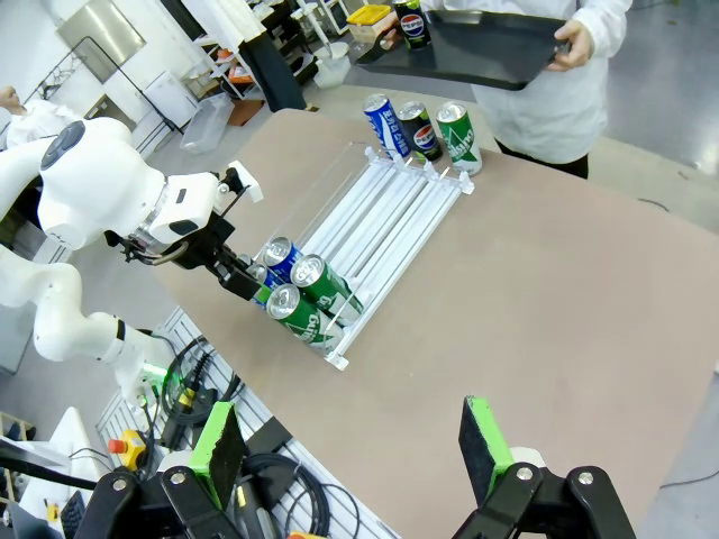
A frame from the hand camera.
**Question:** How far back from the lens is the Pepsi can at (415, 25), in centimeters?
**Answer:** Approximately 61 centimeters.

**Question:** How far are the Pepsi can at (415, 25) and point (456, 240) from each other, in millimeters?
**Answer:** My estimate is 387 millimeters.

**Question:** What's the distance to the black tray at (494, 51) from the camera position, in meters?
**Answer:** Close to 0.56 meters.

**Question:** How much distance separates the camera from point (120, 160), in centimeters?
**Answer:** Its depth is about 36 centimeters.

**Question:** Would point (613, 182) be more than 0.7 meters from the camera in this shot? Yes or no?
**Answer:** Yes.

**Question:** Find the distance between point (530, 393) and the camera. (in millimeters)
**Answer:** It's 476 millimeters away.

